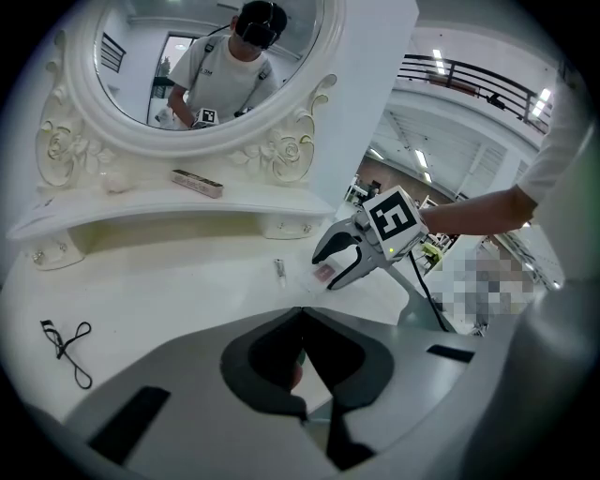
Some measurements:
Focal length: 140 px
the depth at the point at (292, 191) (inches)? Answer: The camera is 14.7 inches from the point at (292, 191).
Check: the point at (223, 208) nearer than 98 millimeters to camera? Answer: nope
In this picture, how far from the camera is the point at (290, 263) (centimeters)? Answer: Looks like 28.5 centimeters.
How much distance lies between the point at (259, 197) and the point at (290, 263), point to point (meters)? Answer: They're about 0.149 meters apart.
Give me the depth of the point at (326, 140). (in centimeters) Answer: Depth: 37.6 centimeters.
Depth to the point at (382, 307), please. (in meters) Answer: Estimated at 0.262 meters.
